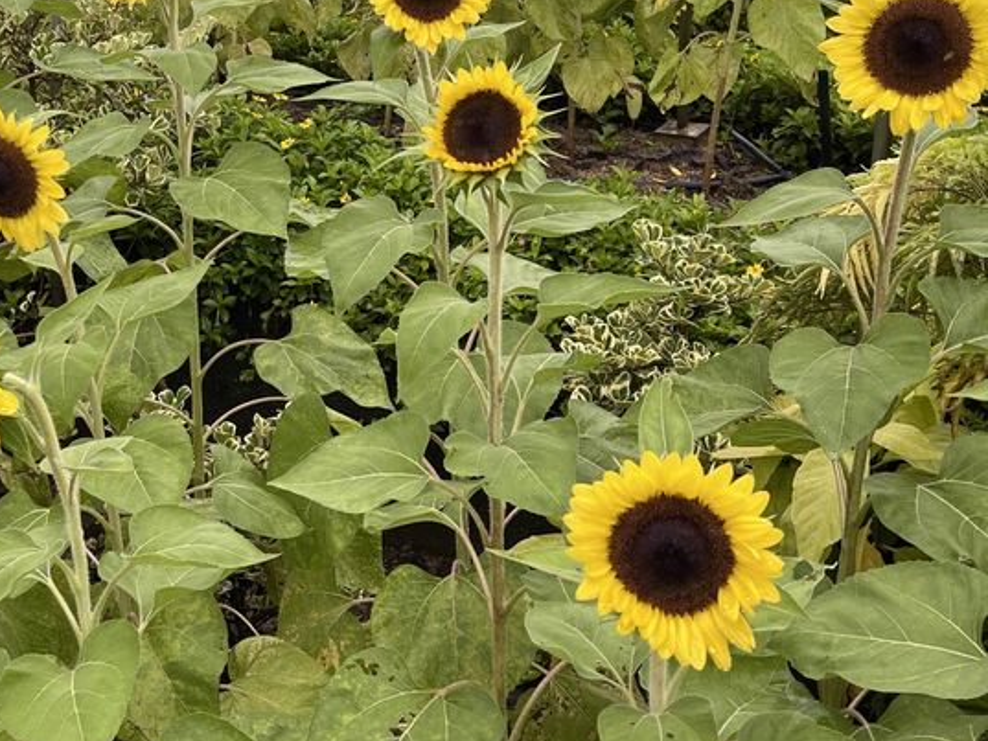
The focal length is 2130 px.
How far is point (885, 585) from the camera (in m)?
1.668
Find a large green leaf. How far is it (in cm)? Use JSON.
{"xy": [363, 466], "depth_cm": 179.9}
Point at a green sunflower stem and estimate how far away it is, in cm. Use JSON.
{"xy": [495, 436], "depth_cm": 183.6}
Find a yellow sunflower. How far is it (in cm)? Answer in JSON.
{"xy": [676, 554], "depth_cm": 144.6}
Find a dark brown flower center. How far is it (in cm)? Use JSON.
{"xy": [672, 554], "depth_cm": 144.7}
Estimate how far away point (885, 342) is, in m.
1.793
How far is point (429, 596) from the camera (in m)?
1.931
